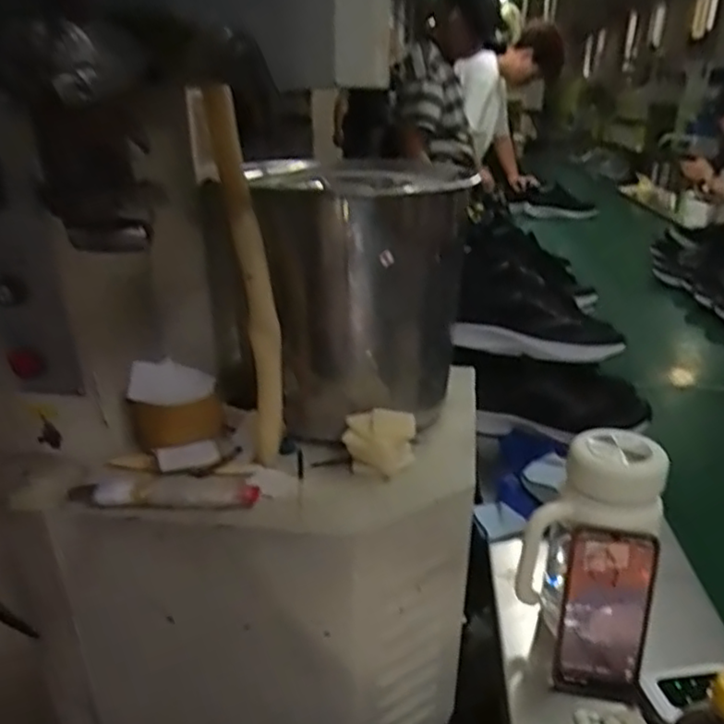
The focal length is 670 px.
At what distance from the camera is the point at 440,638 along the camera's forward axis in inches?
26.01

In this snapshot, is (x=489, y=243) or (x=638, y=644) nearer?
(x=638, y=644)

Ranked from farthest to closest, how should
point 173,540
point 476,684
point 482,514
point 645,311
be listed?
point 645,311 → point 476,684 → point 482,514 → point 173,540

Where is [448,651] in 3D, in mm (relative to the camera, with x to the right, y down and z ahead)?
(92, 307, 677)

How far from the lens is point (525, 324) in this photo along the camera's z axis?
3.440 ft

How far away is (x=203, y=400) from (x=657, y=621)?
582mm

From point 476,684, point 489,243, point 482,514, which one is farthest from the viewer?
point 489,243

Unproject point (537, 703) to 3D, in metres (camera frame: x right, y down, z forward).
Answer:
(0.187, 0.361, 0.667)

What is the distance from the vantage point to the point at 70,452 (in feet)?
2.21

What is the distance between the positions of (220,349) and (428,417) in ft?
0.79

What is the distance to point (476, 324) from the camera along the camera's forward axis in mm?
1059

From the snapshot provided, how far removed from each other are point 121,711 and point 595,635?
1.872 ft

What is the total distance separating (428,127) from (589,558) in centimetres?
197.1

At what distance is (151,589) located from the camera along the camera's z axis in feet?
1.98

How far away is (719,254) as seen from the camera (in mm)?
2189

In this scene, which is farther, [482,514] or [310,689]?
[482,514]

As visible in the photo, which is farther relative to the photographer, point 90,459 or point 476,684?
point 476,684

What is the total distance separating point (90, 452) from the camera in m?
0.67

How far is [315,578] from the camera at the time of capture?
56.0cm

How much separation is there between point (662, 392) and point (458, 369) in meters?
0.77

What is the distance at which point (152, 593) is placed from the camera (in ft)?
1.99

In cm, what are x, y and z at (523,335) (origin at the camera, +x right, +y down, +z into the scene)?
(24.8, -3.7, 104.5)

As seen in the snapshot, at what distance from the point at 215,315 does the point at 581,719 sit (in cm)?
52.1
